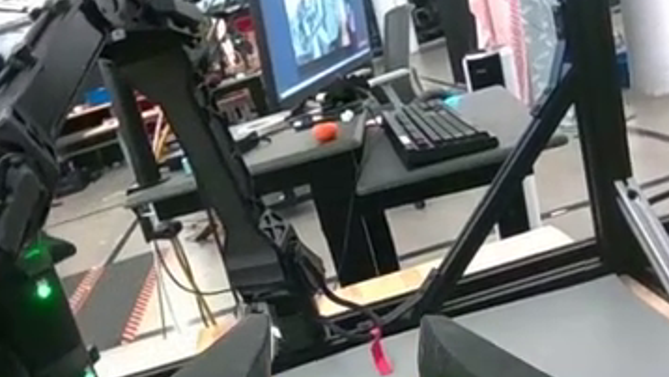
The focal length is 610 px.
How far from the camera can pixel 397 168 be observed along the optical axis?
1.080 metres

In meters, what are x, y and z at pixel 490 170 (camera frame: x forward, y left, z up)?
(0.987, -0.245, 0.026)

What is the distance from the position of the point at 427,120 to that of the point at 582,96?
1.974 ft

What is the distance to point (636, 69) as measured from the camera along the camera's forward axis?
4.077 m

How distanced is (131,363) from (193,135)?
0.348m

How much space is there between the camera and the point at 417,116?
126.7 centimetres

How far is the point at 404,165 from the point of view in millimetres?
1087

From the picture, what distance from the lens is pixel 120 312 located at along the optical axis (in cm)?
306.4

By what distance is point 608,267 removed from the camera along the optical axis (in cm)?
65.9

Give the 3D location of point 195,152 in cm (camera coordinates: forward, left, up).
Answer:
(55.7, 13.0, 3.3)

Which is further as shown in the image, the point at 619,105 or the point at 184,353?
the point at 184,353

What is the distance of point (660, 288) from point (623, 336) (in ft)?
0.269

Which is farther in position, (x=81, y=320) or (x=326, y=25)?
(x=81, y=320)

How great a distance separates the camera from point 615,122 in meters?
0.614

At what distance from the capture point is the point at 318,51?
1.146 metres

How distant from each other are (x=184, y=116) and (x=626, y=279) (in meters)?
0.477

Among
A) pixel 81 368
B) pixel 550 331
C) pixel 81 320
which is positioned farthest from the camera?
pixel 81 320

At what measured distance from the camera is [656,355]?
1.715 feet

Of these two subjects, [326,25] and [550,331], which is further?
[326,25]

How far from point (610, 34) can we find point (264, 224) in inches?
14.64

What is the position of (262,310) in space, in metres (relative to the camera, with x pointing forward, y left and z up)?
(0.639, 0.078, -0.132)

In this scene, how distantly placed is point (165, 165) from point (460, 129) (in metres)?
0.565

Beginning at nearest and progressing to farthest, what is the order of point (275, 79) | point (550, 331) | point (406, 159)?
point (550, 331) < point (275, 79) < point (406, 159)
